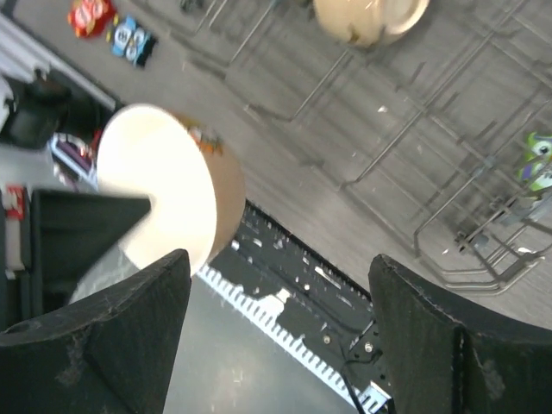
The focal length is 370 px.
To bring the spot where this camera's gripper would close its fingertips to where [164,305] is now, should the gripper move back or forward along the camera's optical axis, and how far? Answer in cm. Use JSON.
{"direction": "back", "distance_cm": 3.5}

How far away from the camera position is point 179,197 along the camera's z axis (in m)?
0.290

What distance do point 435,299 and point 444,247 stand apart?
381 mm

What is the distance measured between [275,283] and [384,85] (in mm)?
287

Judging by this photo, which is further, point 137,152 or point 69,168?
point 69,168

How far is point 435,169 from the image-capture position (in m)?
0.431

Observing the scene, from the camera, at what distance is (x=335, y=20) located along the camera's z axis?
357mm

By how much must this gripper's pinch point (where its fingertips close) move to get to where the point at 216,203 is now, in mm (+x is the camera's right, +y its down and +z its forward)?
(-35, -22, 63)

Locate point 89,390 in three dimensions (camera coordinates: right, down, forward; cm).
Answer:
(-3.6, 3.5, 7.1)

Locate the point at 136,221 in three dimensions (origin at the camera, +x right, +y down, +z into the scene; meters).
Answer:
(-0.103, 0.011, 0.277)

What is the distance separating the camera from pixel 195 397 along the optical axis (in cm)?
56.3

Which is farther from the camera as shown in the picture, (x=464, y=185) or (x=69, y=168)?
(x=69, y=168)

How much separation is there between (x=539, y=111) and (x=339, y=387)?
40.8 centimetres

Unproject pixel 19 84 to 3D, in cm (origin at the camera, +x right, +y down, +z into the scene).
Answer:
(-30.4, -14.5, 44.8)

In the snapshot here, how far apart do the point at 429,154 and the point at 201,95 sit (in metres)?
0.310

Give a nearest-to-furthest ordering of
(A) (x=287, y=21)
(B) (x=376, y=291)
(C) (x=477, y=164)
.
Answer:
(B) (x=376, y=291) → (C) (x=477, y=164) → (A) (x=287, y=21)

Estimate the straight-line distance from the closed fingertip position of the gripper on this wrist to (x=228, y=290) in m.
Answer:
0.398

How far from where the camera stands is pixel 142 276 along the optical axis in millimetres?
111

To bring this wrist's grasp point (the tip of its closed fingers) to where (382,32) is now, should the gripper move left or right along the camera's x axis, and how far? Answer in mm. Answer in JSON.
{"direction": "right", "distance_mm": 98}

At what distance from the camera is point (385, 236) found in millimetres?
456

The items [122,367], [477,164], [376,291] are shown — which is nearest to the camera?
[122,367]

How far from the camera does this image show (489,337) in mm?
60

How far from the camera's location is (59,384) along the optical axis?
62mm

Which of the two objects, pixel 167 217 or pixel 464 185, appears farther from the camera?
pixel 464 185

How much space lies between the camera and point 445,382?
0.075 m

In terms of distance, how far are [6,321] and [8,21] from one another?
2.058 ft

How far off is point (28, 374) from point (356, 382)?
49.0cm
